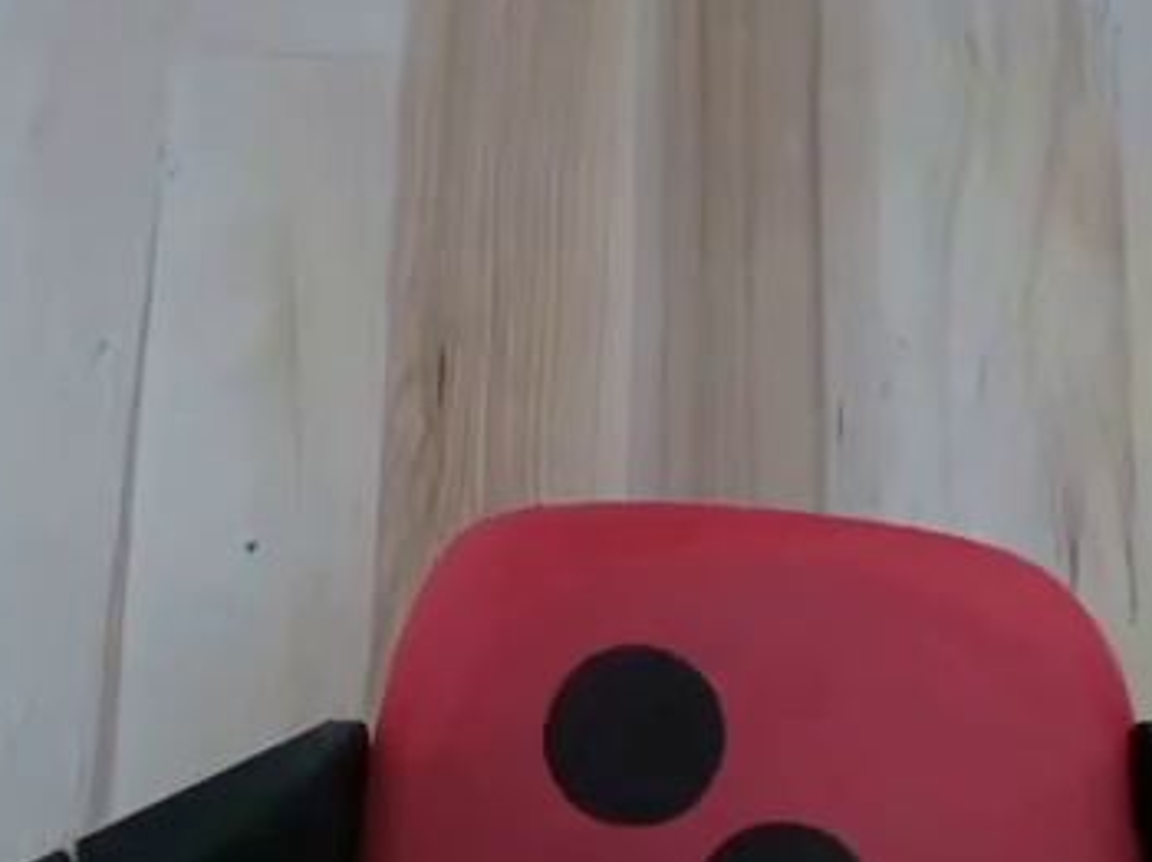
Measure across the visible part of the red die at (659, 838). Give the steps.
Physical size ≈ 7.2 cm
Opposite edges: (366, 838), (1130, 838)
Size in the image = 1130 - 366 = 764 px
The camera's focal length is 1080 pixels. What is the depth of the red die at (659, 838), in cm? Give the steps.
Distance from the camera = focal length × physical size / size in the image = 1080 × 7.2 / 764 = 10.2 cm
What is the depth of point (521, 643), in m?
0.103
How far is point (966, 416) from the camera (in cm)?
18.1
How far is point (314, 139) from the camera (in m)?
0.191
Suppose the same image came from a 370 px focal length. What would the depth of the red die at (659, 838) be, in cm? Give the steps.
Distance from the camera = focal length × physical size / size in the image = 370 × 7.2 / 764 = 3.5 cm
